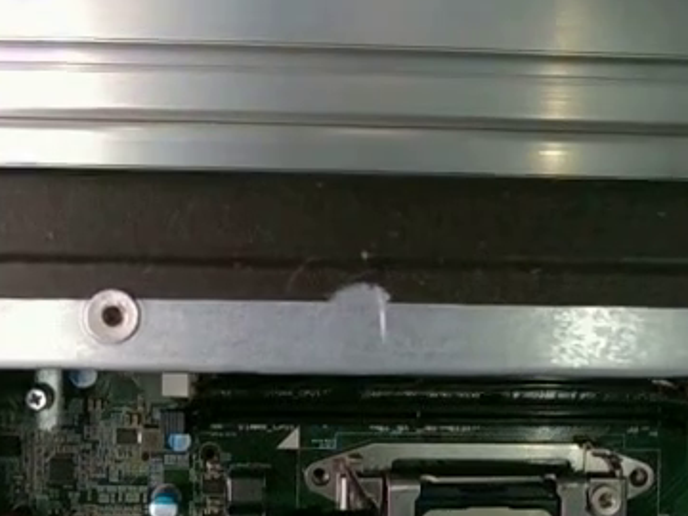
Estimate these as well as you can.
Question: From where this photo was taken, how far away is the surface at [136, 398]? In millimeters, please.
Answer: In this image, the depth of the surface at [136, 398] is roughly 214 mm.

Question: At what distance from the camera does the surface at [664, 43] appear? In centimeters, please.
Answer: The surface at [664, 43] has a depth from the camera of 24.6 cm.

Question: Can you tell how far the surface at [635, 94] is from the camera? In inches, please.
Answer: In camera coordinates, the surface at [635, 94] has a depth of 9.7 in.

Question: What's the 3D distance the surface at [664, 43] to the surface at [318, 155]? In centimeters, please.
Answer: Straight-line distance, the surface at [664, 43] to the surface at [318, 155]: 11.5 cm.

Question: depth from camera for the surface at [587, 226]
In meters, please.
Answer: The surface at [587, 226] sits 0.072 m from the camera.

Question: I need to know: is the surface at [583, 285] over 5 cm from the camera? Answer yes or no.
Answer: yes

